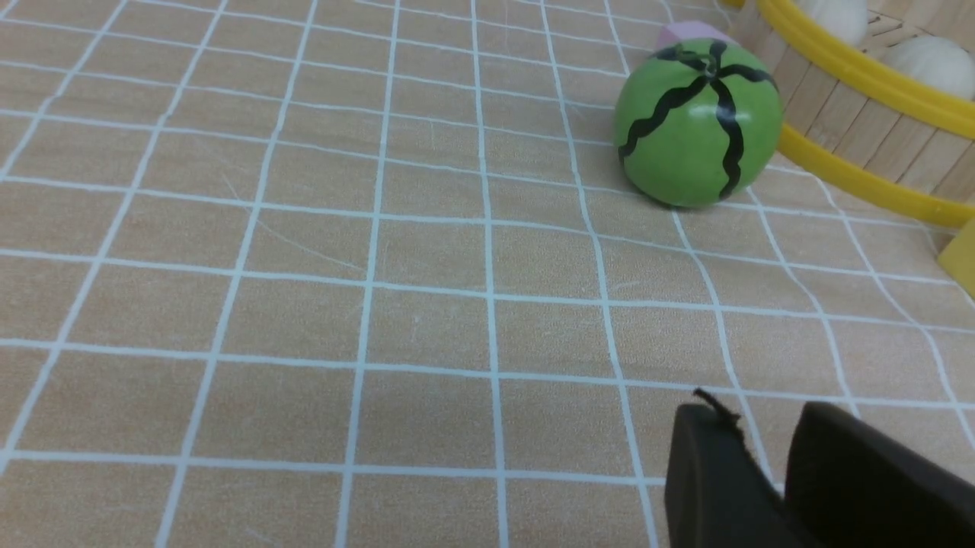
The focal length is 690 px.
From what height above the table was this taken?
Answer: It's 19.8 cm up.
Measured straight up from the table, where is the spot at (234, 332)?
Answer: Its height is 0.0 cm.
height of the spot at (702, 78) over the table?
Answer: It's 6.8 cm up.
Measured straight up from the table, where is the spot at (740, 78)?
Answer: Its height is 7.0 cm.
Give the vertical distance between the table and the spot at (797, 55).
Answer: Its height is 4.8 cm.
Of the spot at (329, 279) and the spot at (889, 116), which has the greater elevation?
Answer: The spot at (889, 116) is higher.
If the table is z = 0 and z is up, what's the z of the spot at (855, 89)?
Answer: Its height is 4.9 cm.
